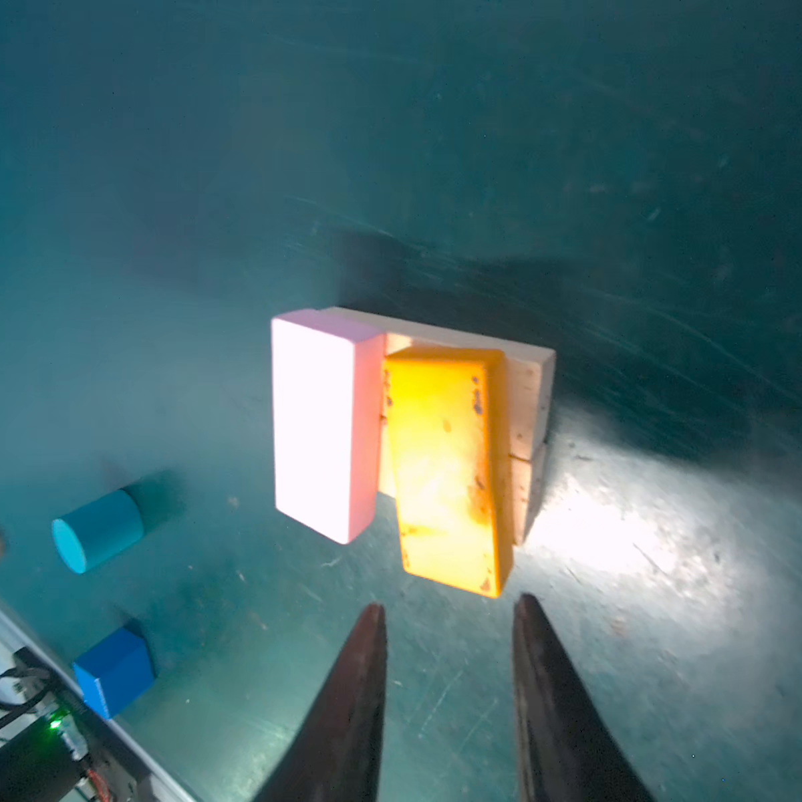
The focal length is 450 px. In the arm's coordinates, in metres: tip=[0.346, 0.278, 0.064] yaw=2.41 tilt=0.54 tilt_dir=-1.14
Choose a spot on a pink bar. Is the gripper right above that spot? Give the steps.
Pink bar: at (328, 352)
Where the gripper would land: (470, 569)
Gap right in the picture ≈ -0.041 m
Gap up in the picture ≈ 0.046 m
Picture right, in the arm's axes = (cos(yaw), sin(yaw)) = (cos(2.41), sin(2.41)) = (-0.744, 0.668)
Picture up, in the arm's axes = (-sin(yaw), cos(yaw)) = (-0.668, -0.744)
Move = gap right × picture right + gap up × picture up = -0.041 × (-0.744, 0.668) + 0.046 × (-0.668, -0.744) = (0.000, -0.062) m
New position = tip + move = (0.346, 0.278) + (0.000, -0.062) = (0.346, 0.216) m
Distance to move = √(0.000² + (-0.062)²) = 0.062 m
Lined up (within 0.02 m)? 0.062 ≥ 0.02, so no
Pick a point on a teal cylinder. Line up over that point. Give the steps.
Teal cylinder: at (101, 527)
Where the gripper would land: (470, 569)
Gap right in the picture ≈ -0.214 m
Gap up in the picture ≈ -0.062 m (as if seen from straight overhead; perspective puts the point's pixel above the landing spot)
Picture right, in the arm's axes = (cos(yaw), sin(yaw)) = (cos(2.41), sin(2.41)) = (-0.744, 0.668)
Picture up, in the arm's axes = (-sin(yaw), cos(yaw)) = (-0.668, -0.744)
Move = gap right × picture right + gap up × picture up = -0.214 × (-0.744, 0.668) + (-0.062) × (-0.668, -0.744) = (0.201, -0.097) m
New position = tip + move = (0.346, 0.278) + (0.201, -0.097) = (0.547, 0.181) m
Distance to move = √(0.201² + (-0.097)²) = 0.223 m
Already lined up (within 0.02 m)? 0.223 ≥ 0.02, so no
